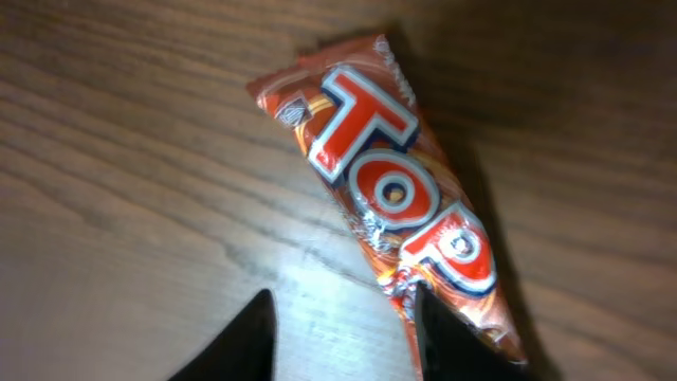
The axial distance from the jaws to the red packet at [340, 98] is 1.5 in.
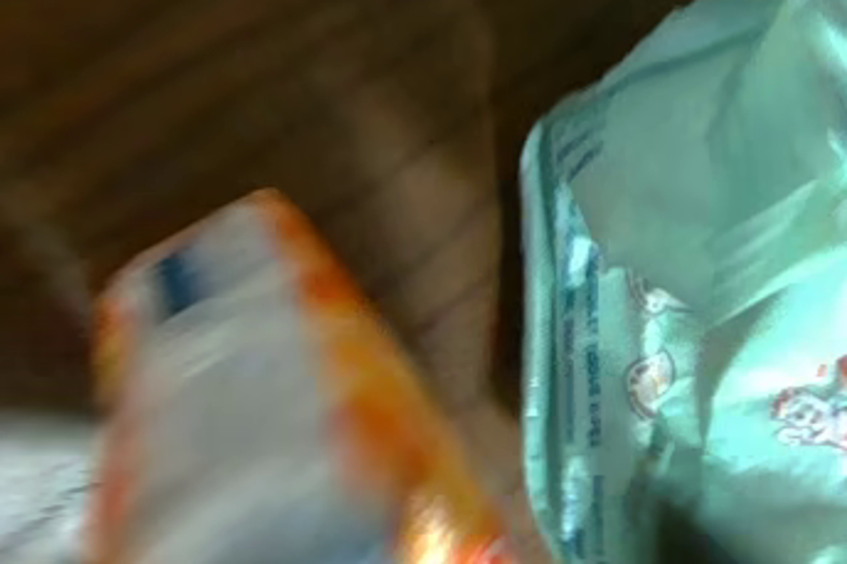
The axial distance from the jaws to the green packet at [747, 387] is 0.3 in.
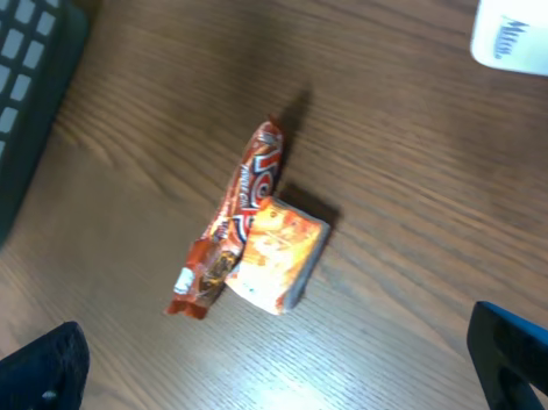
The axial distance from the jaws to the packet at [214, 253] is 7.1 in.
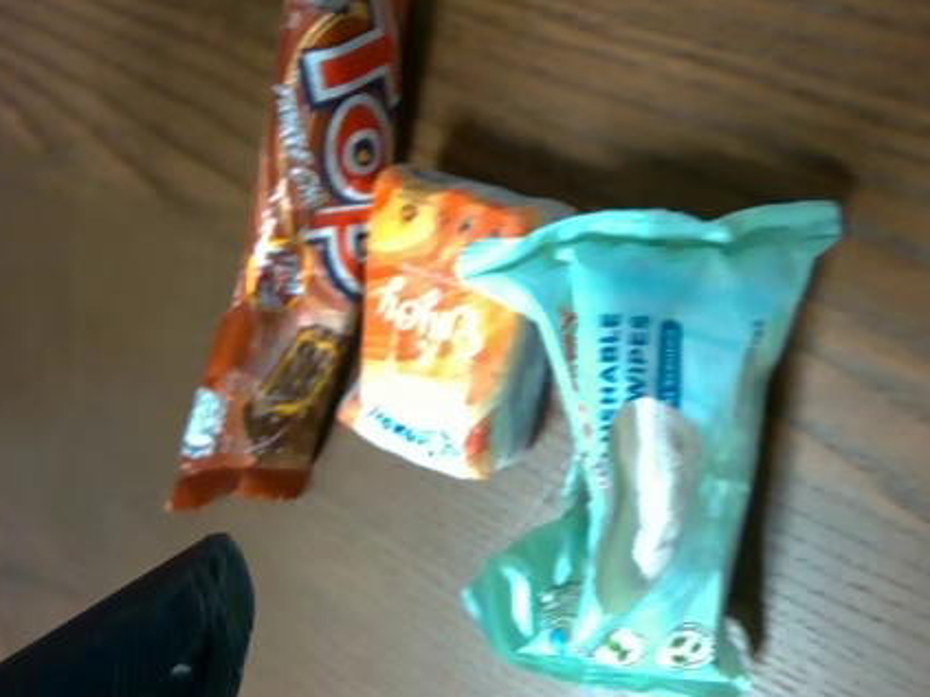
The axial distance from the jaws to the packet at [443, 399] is 3.3 in.
